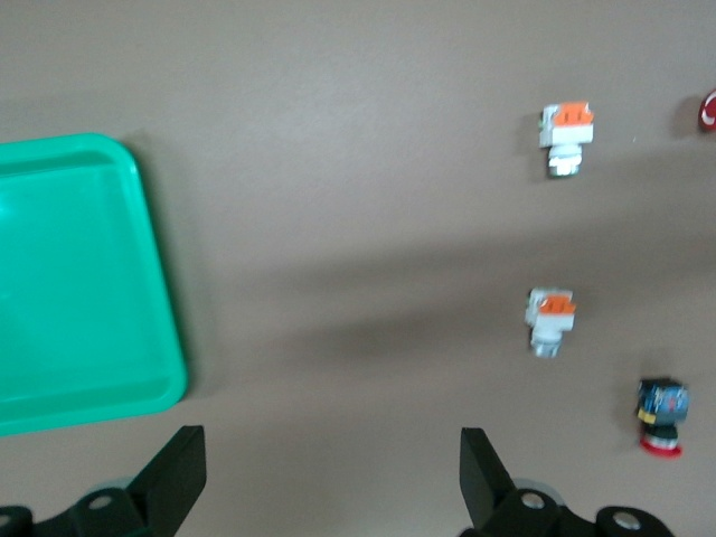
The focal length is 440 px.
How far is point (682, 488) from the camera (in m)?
0.49
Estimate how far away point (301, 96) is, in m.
0.40
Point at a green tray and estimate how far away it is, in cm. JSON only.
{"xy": [91, 352], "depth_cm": 43.5}
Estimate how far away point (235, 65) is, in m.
0.39
